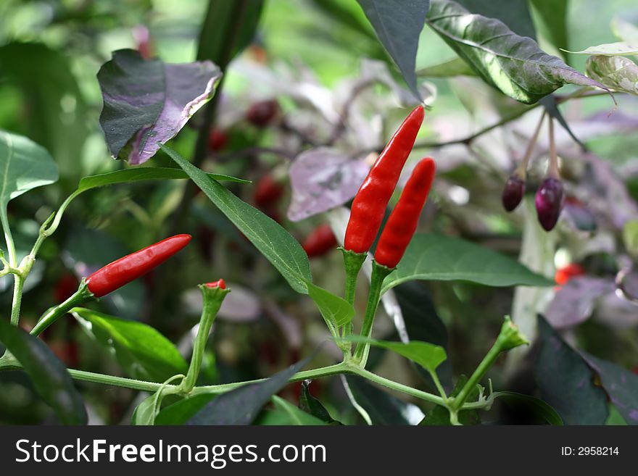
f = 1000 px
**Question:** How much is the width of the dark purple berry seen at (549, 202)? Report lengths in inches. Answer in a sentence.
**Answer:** Side to side, the width of the dark purple berry seen at (549, 202) is about 0.3 inches.

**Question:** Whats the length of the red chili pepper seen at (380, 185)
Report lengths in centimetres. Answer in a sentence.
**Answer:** The span of the red chili pepper seen at (380, 185) along its longest direction is 3.4 centimetres.

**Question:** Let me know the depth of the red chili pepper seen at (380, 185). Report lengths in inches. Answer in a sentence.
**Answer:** In camera coordinates, the red chili pepper seen at (380, 185) has a depth of 8.4 inches.

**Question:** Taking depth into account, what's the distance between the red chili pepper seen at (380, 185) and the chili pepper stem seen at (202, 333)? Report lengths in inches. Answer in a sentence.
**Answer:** The distance from the red chili pepper seen at (380, 185) to the chili pepper stem seen at (202, 333) is 1.9 inches.

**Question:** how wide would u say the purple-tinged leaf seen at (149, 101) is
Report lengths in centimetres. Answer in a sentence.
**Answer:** A grasp on the purple-tinged leaf seen at (149, 101) requires a jaw opening of about 2.3 centimetres.

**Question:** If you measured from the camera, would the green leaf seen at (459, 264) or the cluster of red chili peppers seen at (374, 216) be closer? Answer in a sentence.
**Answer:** Of the green leaf seen at (459, 264) and the cluster of red chili peppers seen at (374, 216), nearest the camera position is the cluster of red chili peppers.

